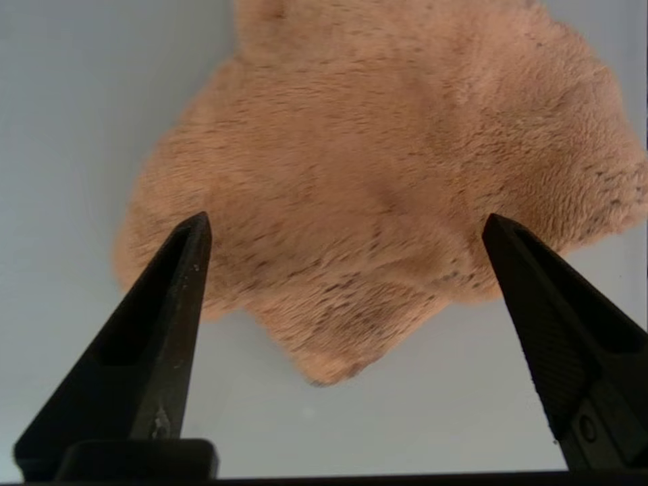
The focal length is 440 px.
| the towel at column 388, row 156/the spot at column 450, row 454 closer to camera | the towel at column 388, row 156 |
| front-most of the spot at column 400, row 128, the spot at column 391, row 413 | the spot at column 400, row 128 |
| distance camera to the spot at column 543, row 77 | 162 mm |
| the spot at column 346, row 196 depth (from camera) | 148 mm |
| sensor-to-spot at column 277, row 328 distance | 157 mm |
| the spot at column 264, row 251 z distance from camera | 143 mm |
